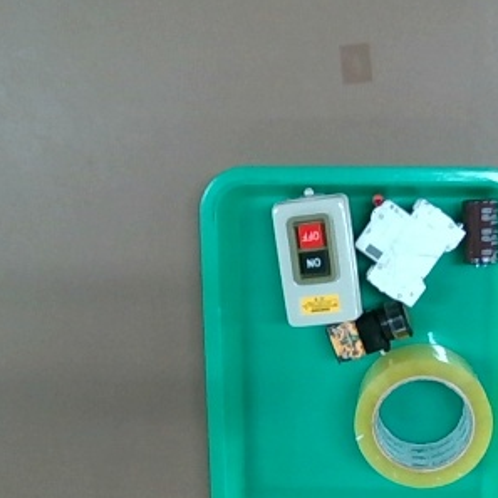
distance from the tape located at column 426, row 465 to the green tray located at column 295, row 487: 12.8 cm
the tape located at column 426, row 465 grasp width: 10.8 cm
